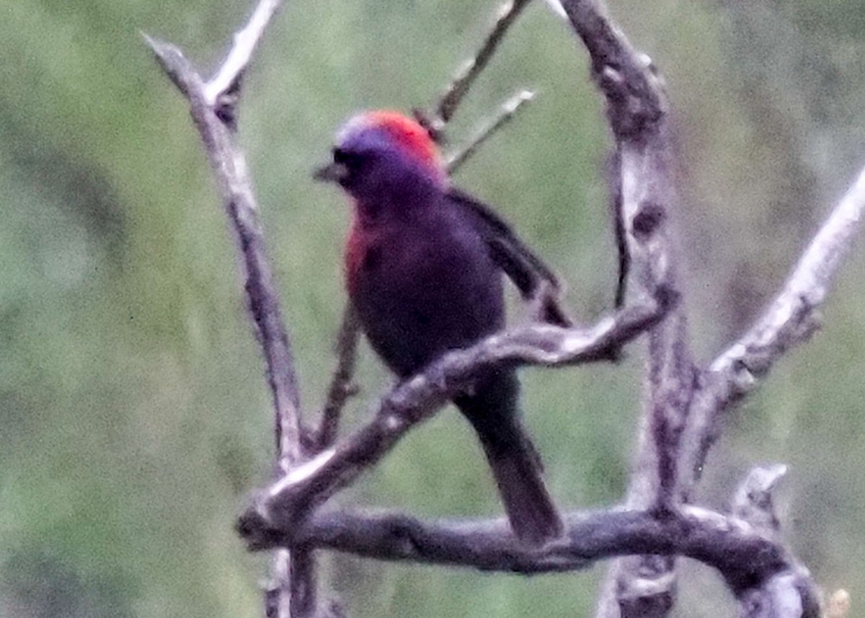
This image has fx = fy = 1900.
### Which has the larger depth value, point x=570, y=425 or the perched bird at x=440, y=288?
point x=570, y=425

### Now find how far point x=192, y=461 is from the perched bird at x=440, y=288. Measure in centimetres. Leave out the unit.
17.7

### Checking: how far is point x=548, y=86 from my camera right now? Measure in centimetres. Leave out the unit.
68.0

